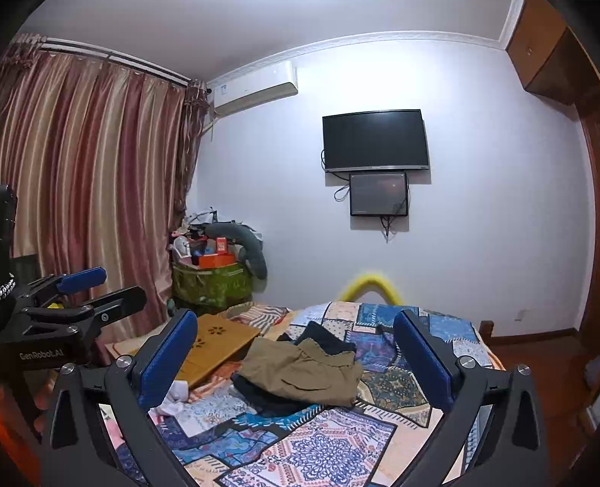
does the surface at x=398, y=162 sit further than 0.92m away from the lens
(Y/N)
Y

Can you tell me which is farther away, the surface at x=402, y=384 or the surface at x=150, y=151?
It's the surface at x=150, y=151.

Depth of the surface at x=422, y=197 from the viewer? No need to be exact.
1.4m.

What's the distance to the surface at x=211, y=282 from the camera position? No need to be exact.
Its depth is about 1.6m.

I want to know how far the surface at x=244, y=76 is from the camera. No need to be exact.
1.7m or so.

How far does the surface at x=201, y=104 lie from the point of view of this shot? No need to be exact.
It's about 2.0m away.

